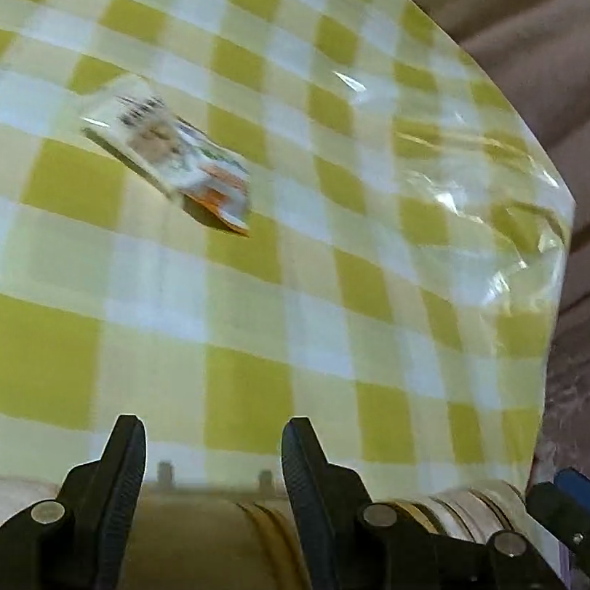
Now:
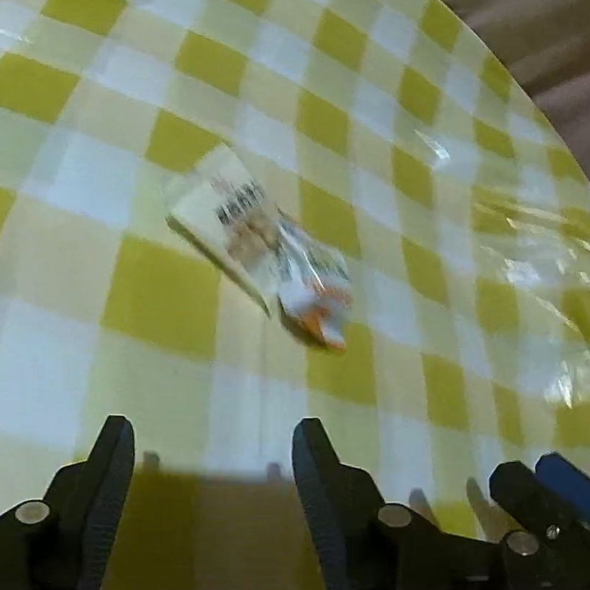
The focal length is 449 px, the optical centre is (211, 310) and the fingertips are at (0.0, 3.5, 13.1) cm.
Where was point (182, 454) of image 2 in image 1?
[84, 302]
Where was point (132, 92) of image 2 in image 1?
[61, 43]
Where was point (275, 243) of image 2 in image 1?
[176, 145]
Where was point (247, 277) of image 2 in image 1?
[148, 167]
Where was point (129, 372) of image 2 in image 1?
[42, 236]
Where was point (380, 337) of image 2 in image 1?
[286, 228]
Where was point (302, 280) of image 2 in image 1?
[197, 167]
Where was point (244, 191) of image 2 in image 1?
[146, 103]
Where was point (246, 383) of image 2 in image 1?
[146, 249]
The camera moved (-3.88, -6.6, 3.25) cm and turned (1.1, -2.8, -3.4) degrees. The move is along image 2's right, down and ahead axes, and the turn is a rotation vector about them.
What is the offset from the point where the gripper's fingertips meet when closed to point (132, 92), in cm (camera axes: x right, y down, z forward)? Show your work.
Same point in image 1: (61, 43)
Lens distortion: too large to triangulate
Depth ≈ 27.1 cm
Right of the camera ≈ -5.3 cm
Down from the camera ≈ -14.5 cm
Offset = (right, down, depth) − fingertips = (-5.3, -14.5, 27.1) − (0.0, 3.5, 13.1) = (-5.3, -18.0, 14.0) cm
Between the fingers? no
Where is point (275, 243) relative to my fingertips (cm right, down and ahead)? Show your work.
Same point in image 1: (176, 145)
Lens distortion: too large to triangulate
Depth ≈ 23.6 cm
Right of the camera = (x − centre x) × depth ÷ focal length = (275 − 211) × 23.6 ÷ 449 = 3.4 cm
Down from the camera = (y − centre y) × depth ÷ focal length = (243 − 310) × 23.6 ÷ 449 = -3.5 cm
Offset = (right, down, depth) − fingertips = (3.4, -3.5, 23.6) − (0.0, 3.5, 13.1) = (3.4, -7.0, 10.5) cm
Between the fingers? no
